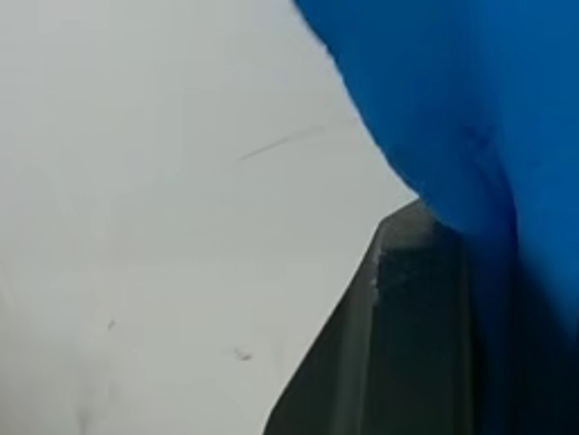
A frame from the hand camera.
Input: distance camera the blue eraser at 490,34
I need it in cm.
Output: around 7.8 centimetres
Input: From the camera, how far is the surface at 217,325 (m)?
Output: around 0.138 metres
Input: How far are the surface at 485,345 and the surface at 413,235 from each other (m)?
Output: around 0.012 metres
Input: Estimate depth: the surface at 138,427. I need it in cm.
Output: around 15.8 centimetres
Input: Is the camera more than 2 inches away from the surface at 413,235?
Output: yes
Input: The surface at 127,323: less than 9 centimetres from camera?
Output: no
